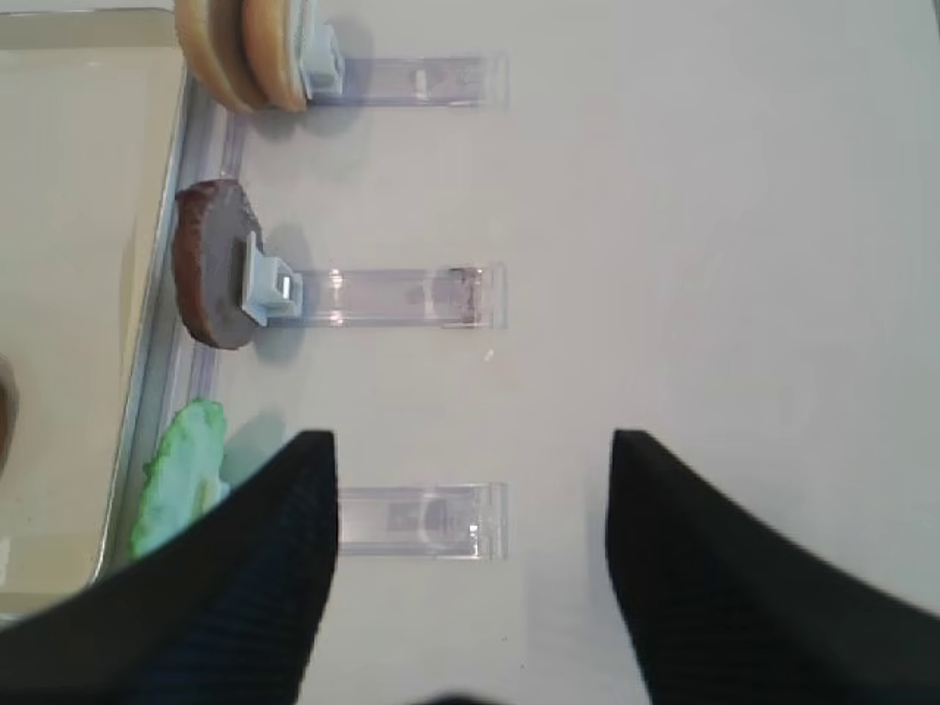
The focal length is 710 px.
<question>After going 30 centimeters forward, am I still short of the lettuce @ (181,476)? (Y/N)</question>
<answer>N</answer>
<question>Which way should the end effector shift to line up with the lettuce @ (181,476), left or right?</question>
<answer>left</answer>
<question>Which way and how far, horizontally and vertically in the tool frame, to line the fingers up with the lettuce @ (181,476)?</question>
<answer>12.7 centimeters left, 10.8 centimeters down</answer>
